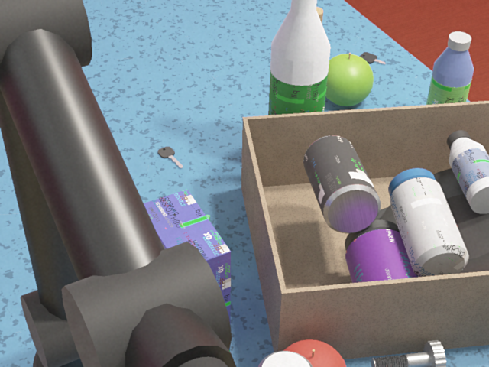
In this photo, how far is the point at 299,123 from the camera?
107.3 cm

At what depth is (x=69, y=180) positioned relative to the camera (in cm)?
55.4

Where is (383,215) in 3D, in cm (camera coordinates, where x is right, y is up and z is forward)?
(17.9, -4.2, 107.1)

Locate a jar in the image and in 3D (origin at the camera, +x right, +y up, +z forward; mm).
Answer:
(426, 224), at (197, -44, 897)

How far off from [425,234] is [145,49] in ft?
2.251

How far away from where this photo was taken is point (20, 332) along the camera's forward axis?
3.095ft

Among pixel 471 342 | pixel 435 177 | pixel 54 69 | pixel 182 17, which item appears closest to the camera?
pixel 54 69

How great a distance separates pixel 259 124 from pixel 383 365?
13.69 inches

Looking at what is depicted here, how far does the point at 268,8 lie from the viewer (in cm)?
151.5

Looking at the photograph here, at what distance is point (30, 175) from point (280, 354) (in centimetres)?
27.6

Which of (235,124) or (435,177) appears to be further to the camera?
(235,124)

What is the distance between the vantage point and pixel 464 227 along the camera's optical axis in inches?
39.86

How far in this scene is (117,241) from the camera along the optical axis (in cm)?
53.7

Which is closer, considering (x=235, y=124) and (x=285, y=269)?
(x=285, y=269)

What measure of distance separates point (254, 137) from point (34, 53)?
51.6 cm

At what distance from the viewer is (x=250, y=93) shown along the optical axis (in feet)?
4.293

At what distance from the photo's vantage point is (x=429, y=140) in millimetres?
1121

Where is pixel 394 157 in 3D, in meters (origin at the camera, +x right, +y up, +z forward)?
(0.205, 0.036, 1.133)
